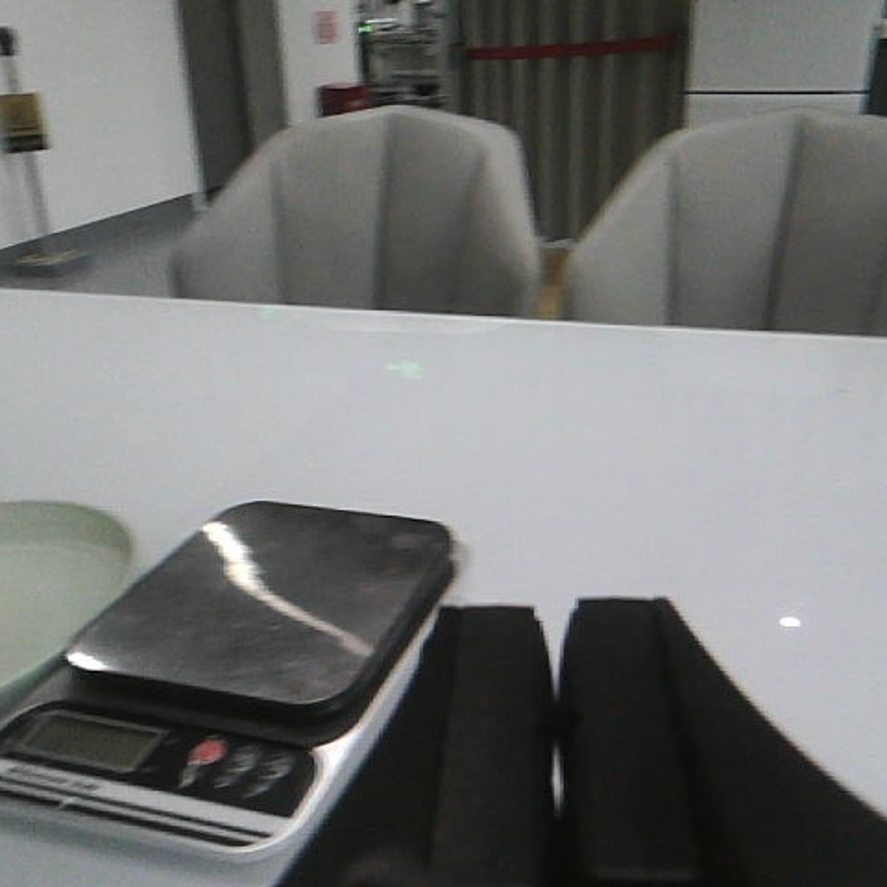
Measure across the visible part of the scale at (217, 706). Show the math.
Actual span: about 19.4 cm
Edges: (106, 824), (391, 516)
Span in the image = sqrt((391 - 106)^2 + (824 - 516)^2) = 420 px
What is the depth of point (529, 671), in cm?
10.0
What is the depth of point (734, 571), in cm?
49.7
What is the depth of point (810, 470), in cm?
60.0
